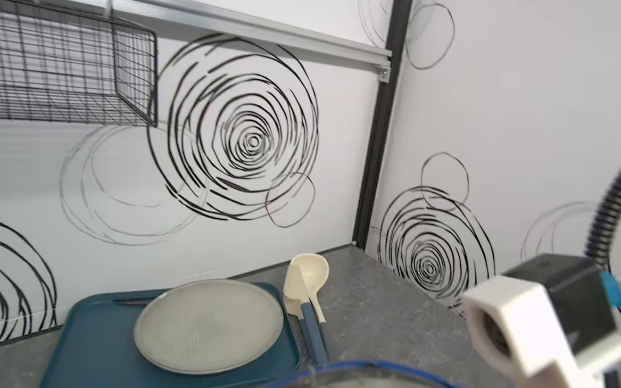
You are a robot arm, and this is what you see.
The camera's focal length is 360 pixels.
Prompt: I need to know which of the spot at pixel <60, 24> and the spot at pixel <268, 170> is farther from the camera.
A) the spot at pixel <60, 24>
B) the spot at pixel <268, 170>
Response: B) the spot at pixel <268, 170>

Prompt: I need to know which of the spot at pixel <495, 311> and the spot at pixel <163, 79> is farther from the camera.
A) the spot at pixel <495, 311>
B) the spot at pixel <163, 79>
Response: B) the spot at pixel <163, 79>

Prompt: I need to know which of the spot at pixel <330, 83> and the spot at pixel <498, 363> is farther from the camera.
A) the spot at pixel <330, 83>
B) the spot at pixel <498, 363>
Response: A) the spot at pixel <330, 83>

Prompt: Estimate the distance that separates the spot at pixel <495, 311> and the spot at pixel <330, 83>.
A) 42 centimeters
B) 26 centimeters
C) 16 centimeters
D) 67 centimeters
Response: D) 67 centimeters

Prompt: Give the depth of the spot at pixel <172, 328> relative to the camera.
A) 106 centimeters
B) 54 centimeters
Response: B) 54 centimeters

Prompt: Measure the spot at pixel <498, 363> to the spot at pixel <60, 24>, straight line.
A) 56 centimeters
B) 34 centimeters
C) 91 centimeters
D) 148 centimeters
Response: A) 56 centimeters

